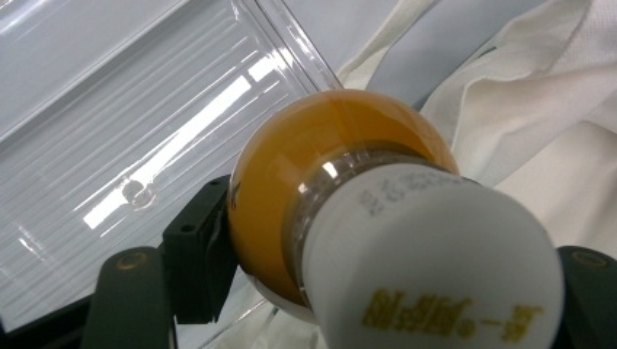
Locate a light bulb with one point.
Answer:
(320, 159)

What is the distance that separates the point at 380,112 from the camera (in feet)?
0.291

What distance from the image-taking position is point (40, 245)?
201mm

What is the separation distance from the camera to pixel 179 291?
83 millimetres

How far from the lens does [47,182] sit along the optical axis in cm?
19.6

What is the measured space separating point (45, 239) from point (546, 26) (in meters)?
0.327

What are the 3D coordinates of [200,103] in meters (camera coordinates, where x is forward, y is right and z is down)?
(0.198, -0.067, -0.044)

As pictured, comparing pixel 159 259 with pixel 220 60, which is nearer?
pixel 159 259

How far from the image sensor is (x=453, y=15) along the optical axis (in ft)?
0.676

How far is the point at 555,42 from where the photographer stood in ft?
0.476

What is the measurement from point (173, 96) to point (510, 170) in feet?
0.645

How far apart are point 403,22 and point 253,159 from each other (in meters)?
0.154

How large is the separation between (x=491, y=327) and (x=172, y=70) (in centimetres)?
20.2

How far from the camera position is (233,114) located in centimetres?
20.1

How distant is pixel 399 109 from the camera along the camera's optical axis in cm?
9.2

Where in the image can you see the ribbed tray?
(109, 131)

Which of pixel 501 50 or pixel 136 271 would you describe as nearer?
pixel 136 271

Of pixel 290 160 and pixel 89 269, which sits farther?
pixel 89 269

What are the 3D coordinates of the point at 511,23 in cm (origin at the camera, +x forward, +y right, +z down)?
(19.2, 12.6, -9.2)
